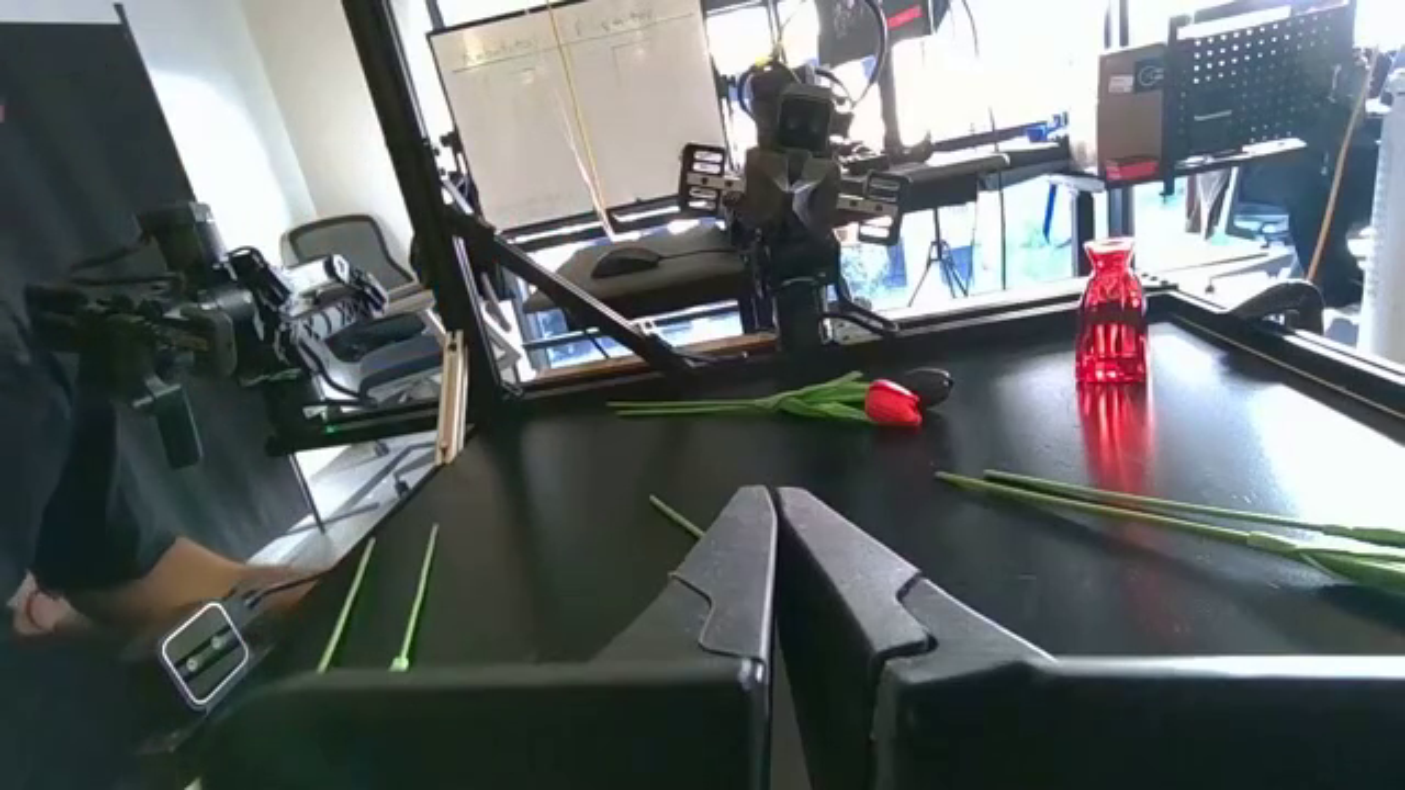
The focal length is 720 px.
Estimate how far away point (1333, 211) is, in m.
2.205
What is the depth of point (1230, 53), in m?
2.017
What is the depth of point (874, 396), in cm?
57.3
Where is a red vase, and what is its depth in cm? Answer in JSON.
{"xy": [1109, 347], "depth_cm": 57.6}
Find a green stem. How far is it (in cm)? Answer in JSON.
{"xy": [354, 591], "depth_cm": 49.0}
